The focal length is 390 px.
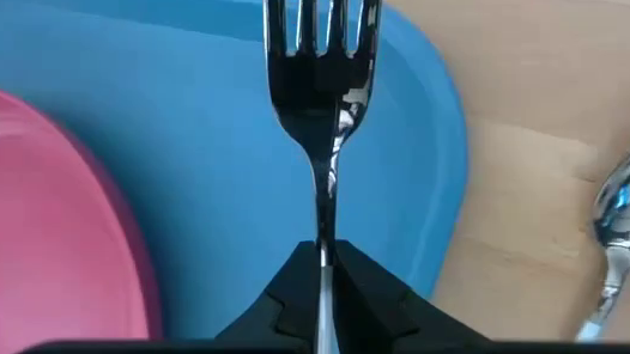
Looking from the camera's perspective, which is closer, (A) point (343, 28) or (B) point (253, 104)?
(A) point (343, 28)

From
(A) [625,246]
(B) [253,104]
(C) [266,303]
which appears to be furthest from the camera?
(B) [253,104]

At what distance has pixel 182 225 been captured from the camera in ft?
0.662

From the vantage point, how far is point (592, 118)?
14.5cm

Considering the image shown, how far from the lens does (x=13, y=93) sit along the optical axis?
0.770 ft

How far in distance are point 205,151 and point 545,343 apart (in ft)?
0.584

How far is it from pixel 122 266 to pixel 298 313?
18.0 cm

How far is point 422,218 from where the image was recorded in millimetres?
165

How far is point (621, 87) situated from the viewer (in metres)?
0.142

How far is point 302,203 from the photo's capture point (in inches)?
7.11

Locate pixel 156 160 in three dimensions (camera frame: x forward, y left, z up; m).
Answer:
(0.204, 0.085, 0.009)

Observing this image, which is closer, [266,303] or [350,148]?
[266,303]

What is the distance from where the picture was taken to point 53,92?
0.224m

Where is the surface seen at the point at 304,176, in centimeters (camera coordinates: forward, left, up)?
(18.0, 0.5, 0.0)

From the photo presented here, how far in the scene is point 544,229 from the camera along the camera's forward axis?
6.00 inches

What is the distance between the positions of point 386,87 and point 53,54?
196 mm

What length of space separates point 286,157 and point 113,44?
0.387 feet

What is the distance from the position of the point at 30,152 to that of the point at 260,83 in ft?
0.489

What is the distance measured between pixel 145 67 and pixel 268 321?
7.18 inches

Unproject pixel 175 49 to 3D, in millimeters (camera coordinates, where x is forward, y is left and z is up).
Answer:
(195, 71, 64)

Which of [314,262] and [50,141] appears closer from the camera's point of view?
[314,262]

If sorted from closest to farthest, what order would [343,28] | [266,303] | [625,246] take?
[266,303] < [343,28] < [625,246]

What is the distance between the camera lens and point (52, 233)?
0.738 feet
